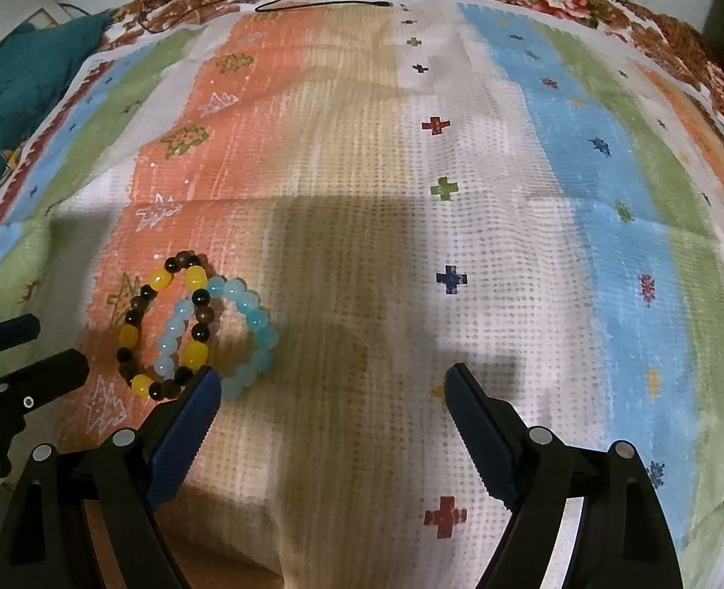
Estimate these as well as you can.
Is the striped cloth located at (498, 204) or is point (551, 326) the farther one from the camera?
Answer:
striped cloth located at (498, 204)
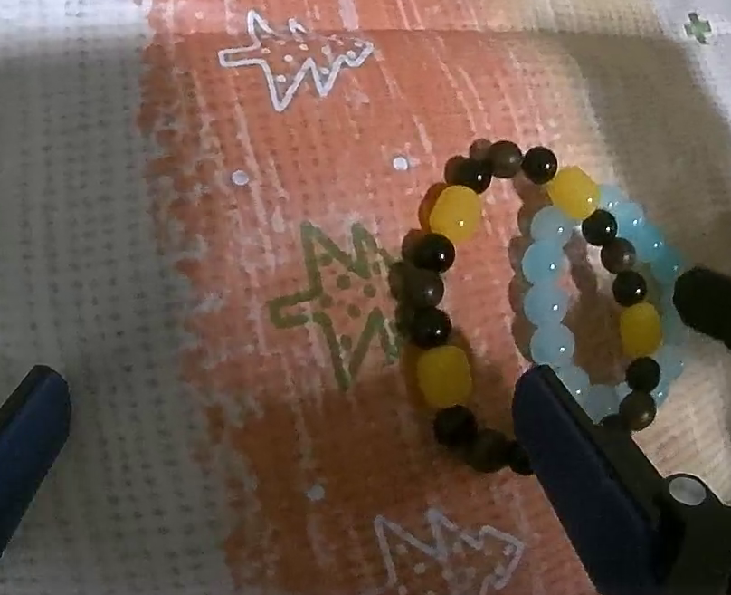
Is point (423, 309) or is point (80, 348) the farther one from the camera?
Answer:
point (423, 309)
